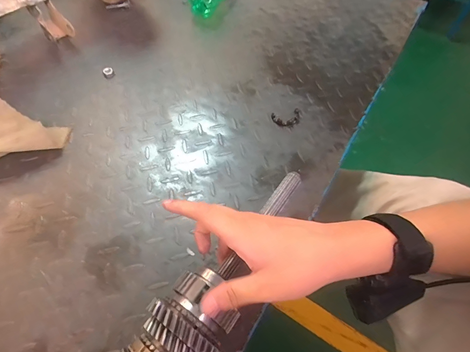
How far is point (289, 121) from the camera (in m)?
0.477
